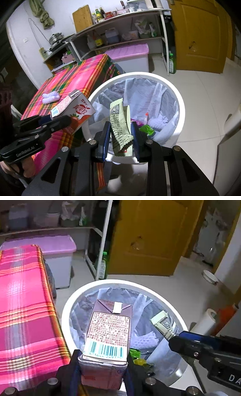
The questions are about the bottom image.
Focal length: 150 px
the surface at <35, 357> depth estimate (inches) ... 5.1
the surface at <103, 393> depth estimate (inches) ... 6.4
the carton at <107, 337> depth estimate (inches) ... 4.2
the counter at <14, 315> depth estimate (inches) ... 6.3
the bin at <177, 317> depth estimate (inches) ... 11.7
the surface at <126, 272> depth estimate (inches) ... 52.2
